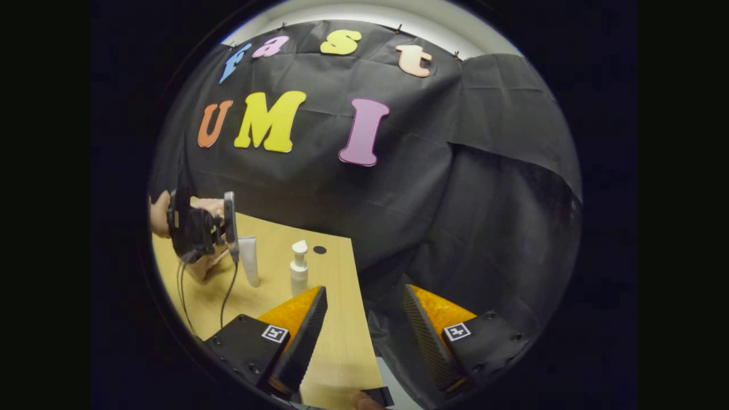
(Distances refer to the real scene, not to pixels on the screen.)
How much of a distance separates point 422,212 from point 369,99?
642 millimetres

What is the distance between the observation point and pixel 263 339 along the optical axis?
0.199 feet

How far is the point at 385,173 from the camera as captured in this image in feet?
2.567

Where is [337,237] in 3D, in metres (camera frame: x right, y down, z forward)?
(-0.120, 0.080, 0.865)

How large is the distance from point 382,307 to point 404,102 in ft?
4.080

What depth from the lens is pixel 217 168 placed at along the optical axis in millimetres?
657

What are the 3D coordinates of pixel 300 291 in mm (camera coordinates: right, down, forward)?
(-156, 195, 416)

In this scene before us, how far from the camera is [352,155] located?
723mm

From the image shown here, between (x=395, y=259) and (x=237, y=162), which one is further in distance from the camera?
(x=395, y=259)

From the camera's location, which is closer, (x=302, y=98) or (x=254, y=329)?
(x=254, y=329)

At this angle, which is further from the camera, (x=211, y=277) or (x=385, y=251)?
(x=385, y=251)

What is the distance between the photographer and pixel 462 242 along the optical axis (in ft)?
2.383

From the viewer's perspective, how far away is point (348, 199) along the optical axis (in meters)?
0.810

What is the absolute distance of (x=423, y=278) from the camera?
88.1 centimetres

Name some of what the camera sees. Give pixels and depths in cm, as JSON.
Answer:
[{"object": "table", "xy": [336, 341], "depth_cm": 35.1}, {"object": "tube", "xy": [249, 261], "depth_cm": 38.1}]

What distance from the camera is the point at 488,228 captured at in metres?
0.620

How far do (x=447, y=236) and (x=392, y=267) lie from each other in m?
0.366

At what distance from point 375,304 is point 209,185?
4.106 ft
